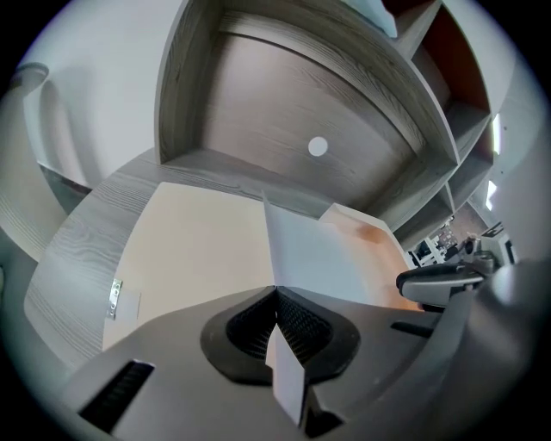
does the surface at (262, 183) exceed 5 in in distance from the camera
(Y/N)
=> Y.
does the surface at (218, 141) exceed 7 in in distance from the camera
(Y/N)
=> Y.
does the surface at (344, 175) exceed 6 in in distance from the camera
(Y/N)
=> Y.
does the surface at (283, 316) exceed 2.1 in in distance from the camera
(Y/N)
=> Y.
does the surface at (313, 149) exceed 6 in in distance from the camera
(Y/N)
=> Y.
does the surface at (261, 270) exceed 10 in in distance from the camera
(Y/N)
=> N.
